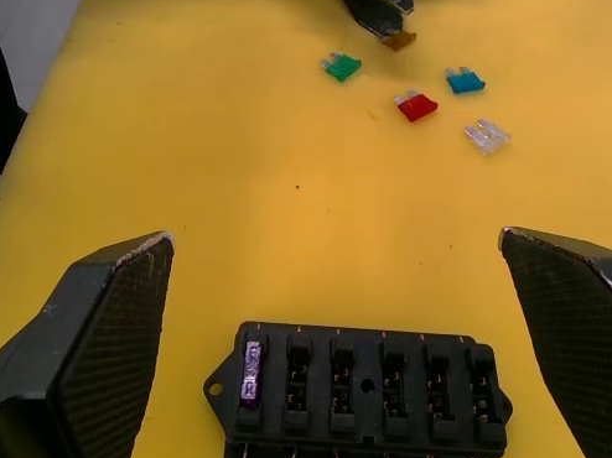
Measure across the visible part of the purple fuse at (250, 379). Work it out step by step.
True size ~ 2.0 cm
Edge pixels: (249, 407), (253, 342)
Size in the image = sqrt((253 - 249)**2 + (407 - 342)**2) = 65 px
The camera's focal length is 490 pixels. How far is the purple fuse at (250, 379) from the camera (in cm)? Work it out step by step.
Depth = focal length * true size / size in the image = 490 * 2.0 / 65 = 15.1 cm
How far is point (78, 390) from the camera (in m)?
0.061
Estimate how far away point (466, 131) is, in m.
0.249
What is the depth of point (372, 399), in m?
0.155
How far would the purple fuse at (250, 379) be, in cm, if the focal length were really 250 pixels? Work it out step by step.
Depth = focal length * true size / size in the image = 250 * 2.0 / 65 = 7.7 cm
